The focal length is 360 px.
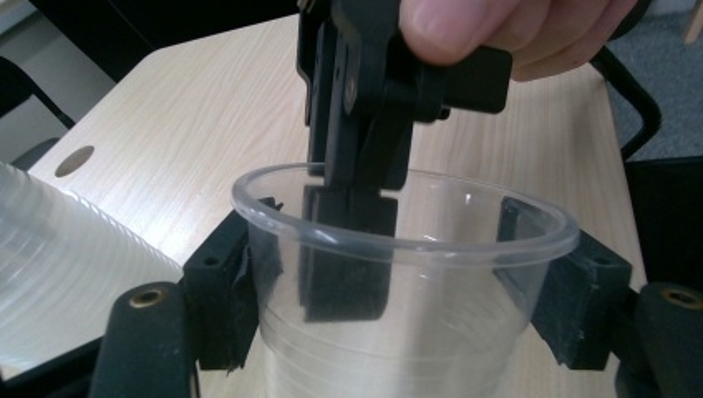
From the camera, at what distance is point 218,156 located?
31.3cm

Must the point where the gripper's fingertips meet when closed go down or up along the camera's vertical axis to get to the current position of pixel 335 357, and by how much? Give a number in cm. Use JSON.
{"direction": "down", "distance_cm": 2.2}

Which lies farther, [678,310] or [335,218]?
[335,218]

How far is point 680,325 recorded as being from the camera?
5.8 centimetres

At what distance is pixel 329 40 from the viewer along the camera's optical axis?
0.401 feet

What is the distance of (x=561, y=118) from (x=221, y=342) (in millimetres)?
222

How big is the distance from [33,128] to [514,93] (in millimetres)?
1541

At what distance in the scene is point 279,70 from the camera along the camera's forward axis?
37.9 centimetres

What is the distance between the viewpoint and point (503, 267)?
0.202 ft

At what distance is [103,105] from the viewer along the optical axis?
49.8 centimetres

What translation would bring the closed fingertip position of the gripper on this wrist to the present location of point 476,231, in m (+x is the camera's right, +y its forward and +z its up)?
(0.030, 0.000, -0.003)

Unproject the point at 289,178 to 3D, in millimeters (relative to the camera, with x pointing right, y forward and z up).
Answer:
(-17, 98, 6)

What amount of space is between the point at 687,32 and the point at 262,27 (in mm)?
1201

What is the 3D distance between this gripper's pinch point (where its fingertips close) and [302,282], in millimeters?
53

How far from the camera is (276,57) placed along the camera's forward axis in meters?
0.403

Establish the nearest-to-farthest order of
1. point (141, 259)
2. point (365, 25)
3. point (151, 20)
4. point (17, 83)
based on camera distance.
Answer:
1. point (365, 25)
2. point (141, 259)
3. point (17, 83)
4. point (151, 20)

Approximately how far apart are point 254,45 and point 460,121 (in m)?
0.313

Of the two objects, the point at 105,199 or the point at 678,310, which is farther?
the point at 105,199

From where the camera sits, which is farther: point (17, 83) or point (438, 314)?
point (17, 83)

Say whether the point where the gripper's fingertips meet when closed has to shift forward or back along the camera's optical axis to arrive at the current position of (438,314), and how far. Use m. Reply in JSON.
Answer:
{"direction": "back", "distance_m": 0.052}

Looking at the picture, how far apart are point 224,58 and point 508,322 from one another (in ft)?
1.544

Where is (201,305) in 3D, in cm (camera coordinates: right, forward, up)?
(-2.9, 6.9, -2.1)

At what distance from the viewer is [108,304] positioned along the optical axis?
0.517 feet

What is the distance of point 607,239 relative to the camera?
0.162 metres

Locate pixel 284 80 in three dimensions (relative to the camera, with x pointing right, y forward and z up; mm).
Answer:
(-68, 361, 119)

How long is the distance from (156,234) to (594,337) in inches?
11.14

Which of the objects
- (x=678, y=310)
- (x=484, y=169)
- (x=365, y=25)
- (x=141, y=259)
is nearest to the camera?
(x=678, y=310)
